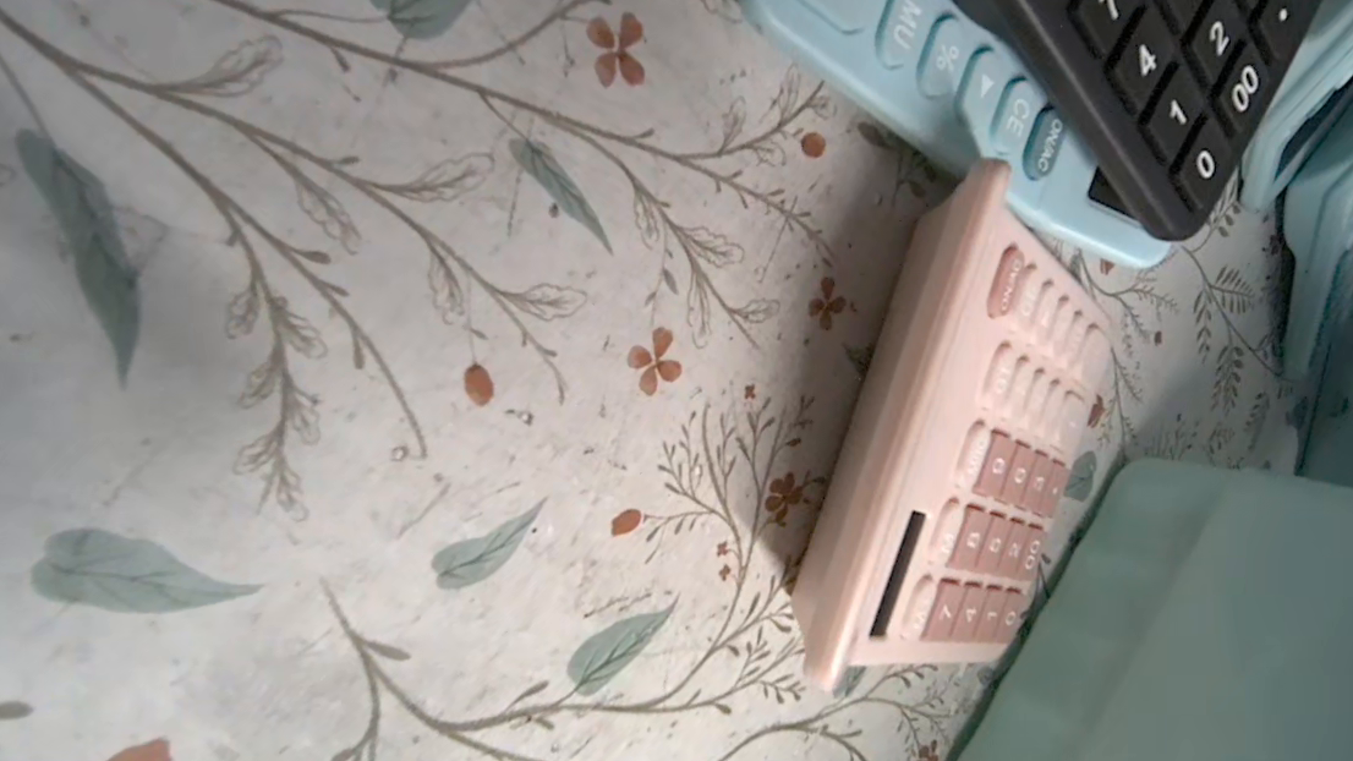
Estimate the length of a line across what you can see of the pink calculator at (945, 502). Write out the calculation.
Actual span ≈ 11.3 cm
Edge pixels: (892, 662), (1035, 239)
Span in the image = √((1035 - 892)² + (662 - 239)²) = 447 px
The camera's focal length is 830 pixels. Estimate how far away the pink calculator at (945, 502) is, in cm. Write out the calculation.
Depth = focal length × actual span / span in the image = 830 × 11.3 / 447 = 21.0 cm
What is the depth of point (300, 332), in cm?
14.2
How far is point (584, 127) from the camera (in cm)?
16.5
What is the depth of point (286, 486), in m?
0.146
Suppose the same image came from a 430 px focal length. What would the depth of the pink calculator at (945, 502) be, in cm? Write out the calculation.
Depth = focal length × actual span / span in the image = 430 × 11.3 / 447 = 10.9 cm
